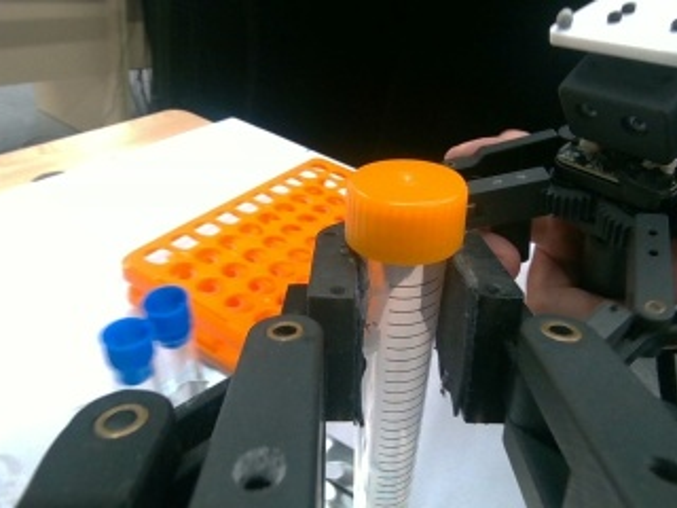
### From this vantage point, how far off is the orange-capped tube seen at (405, 318) in inches? A rough figure will do.
about 4 in

### For the point at (373, 104) and the point at (191, 70), which is farther from the camera?
the point at (191, 70)

### what is distance of the point at (263, 66) to the camera
(in inches) A rough figure will do.
about 53 in

### please estimate depth for the point at (464, 386)
(in inches) A rough figure will do.
about 3 in

### i need the depth for the point at (379, 238)
(in inches) A rough figure will do.
about 3 in

### What's the distance to the point at (254, 119) from the camera position in inches? A rough figure will do.
about 56 in

### How far is the point at (246, 257) from where the picture was taken in inches? A rough figure will do.
about 13 in

